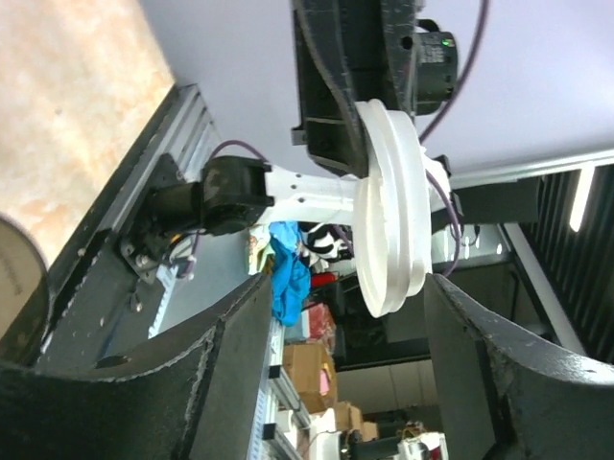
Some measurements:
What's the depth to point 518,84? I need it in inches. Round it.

Depth: 29 in.

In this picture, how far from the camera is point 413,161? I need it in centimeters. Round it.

Estimated at 14 cm.

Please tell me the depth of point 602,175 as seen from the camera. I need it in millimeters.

Point 602,175 sits about 3037 mm away.

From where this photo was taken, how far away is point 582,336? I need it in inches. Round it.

It's roughly 147 in from the lens.

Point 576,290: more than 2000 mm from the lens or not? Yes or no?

Yes

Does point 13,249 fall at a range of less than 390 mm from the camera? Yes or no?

Yes

